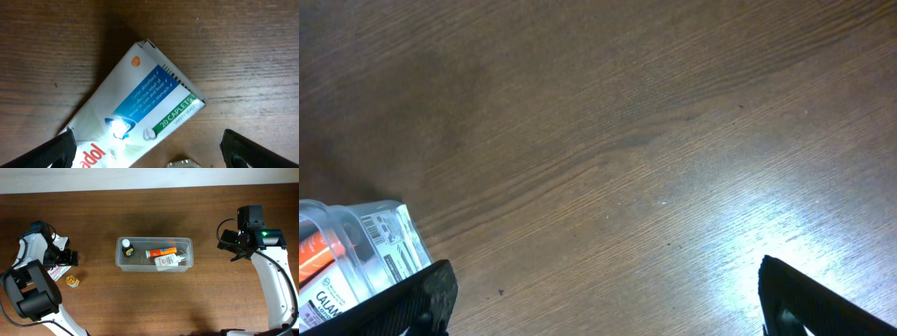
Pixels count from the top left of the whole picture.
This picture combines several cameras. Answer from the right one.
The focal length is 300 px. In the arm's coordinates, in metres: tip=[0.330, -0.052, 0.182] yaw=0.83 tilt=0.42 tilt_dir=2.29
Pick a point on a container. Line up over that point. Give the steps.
Container: pixel (357, 250)
Going straight down, the gripper lands at: (586, 201)
Offset right in the image ≈ -0.149 m
Offset up in the image ≈ -0.021 m
Image right, in the arm's axes = (cos(yaw), sin(yaw)) = (cos(0.83), sin(0.83)) = (0.675, 0.738)
Image up, in the arm's axes = (-sin(yaw), cos(yaw)) = (-0.738, 0.675)
Move = offset right × image right + offset up × image up = -0.149 × (0.675, 0.738) + (-0.021) × (-0.738, 0.675) = (-0.085, -0.124) m
New position = tip + move = (0.330, -0.052) + (-0.085, -0.124) = (0.245, -0.176) m
Distance to move = √((-0.085)² + (-0.124)²) = 0.150 m
Lined up already (within 0.02 m)? 0.150 ≥ 0.02, so no
